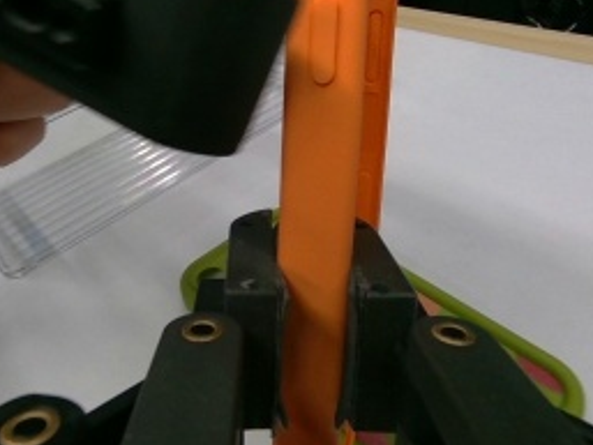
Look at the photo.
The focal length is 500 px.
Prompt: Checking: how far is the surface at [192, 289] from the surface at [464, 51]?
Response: 0.293 meters

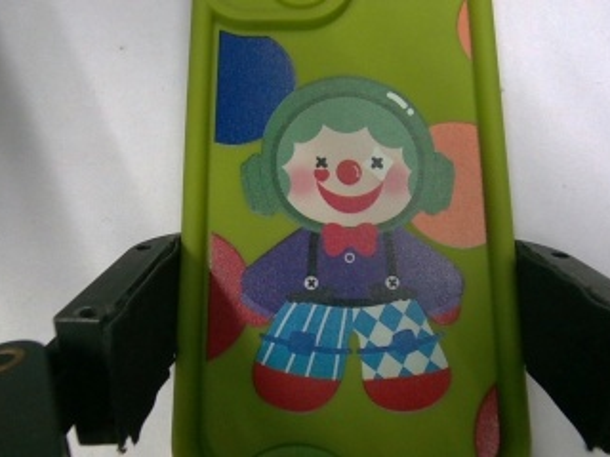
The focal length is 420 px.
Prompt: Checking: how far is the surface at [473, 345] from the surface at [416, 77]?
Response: 0.057 meters

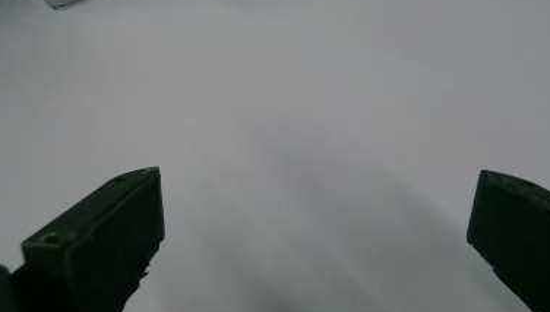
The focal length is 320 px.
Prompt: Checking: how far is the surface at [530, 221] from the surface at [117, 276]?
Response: 0.094 meters

